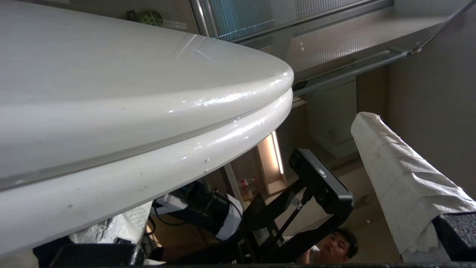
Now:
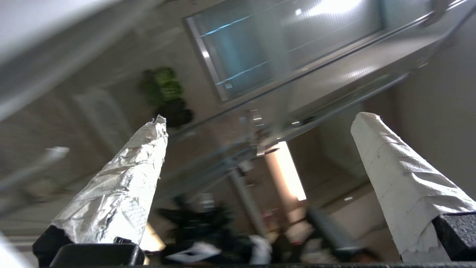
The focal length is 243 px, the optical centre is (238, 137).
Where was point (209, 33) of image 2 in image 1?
out of view
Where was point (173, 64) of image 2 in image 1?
[160, 12]
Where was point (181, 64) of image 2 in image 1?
[168, 14]
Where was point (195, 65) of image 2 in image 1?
[184, 17]
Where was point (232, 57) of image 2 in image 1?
[226, 14]
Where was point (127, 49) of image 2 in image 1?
out of view
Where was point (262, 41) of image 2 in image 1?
[260, 1]
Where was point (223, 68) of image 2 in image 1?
[215, 25]
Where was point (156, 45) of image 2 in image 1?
out of view
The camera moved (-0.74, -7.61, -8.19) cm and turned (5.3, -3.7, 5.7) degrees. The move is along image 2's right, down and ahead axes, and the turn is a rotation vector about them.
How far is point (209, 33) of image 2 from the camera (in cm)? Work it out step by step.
In image 1: out of view, so can't triangulate
Depth by eye: about 159.2 cm
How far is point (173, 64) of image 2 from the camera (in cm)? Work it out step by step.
In image 1: (160, 12)
Lens distortion: small
Without the rotation = (160, 12) rotated by (-5.3, 3.7, -5.7) degrees = (170, 48)
Parallax in y = 48 - 64 = -16 px
Pixels from centre = 48 - 137 = -89 px
Depth = (focal length * move down - pixels from centre * move ahead) / parallax = (243 * (-7.61) - (-89) * (-8.19)) / (-16) = (-1849.23 - 728.91) / (-16) = -2578.14 / (-16) = 161.1 cm
